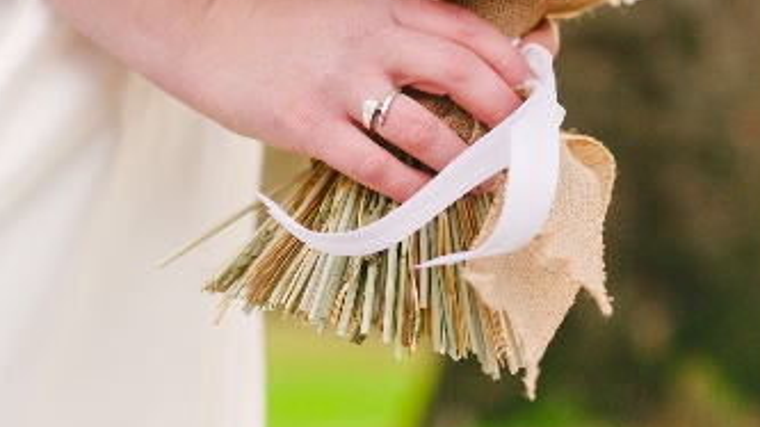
1. what is distance of the tied bouquet handle at (530,192) to the camera
approximately 75.7 centimeters
2. Camera-to-white satin ribbon at (464,174) range?
approximately 79.1 centimeters
3. From where this photo was taken, how far away is the surface at (108,311)?
approximately 87.7 centimeters
